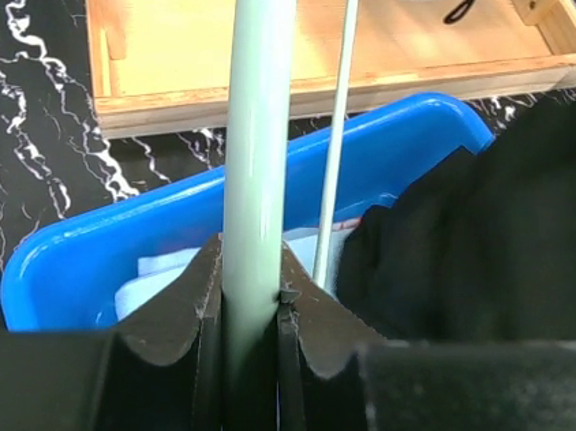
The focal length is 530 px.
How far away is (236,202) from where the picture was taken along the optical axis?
0.318ft

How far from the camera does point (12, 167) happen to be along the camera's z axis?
49.8cm

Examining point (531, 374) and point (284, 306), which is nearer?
point (531, 374)

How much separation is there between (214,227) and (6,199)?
21.0cm

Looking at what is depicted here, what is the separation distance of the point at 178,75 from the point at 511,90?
1.281 feet

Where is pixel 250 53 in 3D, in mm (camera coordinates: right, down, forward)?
(-7, -29, 92)

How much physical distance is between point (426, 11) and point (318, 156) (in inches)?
13.94

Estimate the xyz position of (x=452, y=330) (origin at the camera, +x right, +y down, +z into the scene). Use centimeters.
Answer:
(7.5, 5.2, 25.1)

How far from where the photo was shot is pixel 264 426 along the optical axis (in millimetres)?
99

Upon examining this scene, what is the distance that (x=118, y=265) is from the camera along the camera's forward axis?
416 millimetres

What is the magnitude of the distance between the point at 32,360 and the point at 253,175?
64 mm

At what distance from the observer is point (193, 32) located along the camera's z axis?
1.931 ft

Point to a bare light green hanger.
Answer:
(268, 51)

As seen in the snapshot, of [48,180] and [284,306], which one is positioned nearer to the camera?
[284,306]

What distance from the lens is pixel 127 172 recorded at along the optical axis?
0.517 metres

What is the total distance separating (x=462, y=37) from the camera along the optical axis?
66.0cm

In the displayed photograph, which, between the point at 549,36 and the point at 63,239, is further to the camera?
the point at 549,36

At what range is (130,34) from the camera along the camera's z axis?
1.876 feet
